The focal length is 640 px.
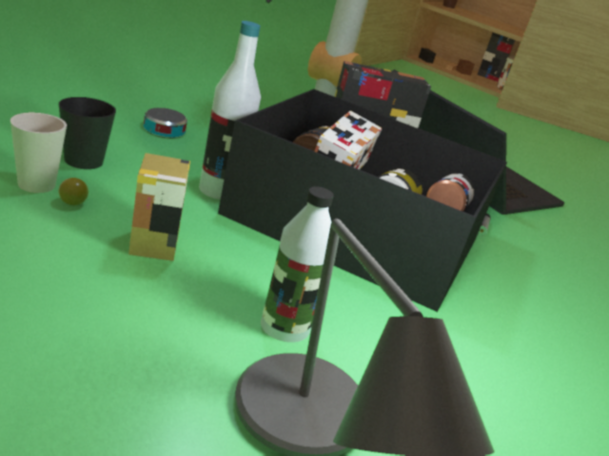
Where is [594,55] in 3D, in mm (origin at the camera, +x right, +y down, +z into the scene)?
(941, -562, 2024)

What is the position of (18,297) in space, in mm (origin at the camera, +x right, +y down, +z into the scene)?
(-347, 85, 795)

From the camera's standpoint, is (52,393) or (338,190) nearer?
(52,393)

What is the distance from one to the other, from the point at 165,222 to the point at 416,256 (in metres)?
0.370

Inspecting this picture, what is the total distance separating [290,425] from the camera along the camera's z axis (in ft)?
2.249

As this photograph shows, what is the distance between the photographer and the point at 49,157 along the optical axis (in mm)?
987

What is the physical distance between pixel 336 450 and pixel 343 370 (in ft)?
0.403

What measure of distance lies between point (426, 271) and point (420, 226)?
0.072m

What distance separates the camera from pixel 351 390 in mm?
752

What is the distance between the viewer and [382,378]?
1.426 feet

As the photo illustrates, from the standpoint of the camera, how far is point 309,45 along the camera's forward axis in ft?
7.604

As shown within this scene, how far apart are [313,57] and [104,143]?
65.8 cm

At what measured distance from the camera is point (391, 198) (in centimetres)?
93.8

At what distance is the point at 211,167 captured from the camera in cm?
110.8

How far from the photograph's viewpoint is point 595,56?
2.024 metres

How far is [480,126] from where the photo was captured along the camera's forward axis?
4.142ft

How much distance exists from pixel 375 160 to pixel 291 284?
0.525 m

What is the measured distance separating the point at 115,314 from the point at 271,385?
222 millimetres

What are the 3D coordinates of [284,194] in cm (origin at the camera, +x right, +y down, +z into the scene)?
(-3.2, -5.4, 101.5)
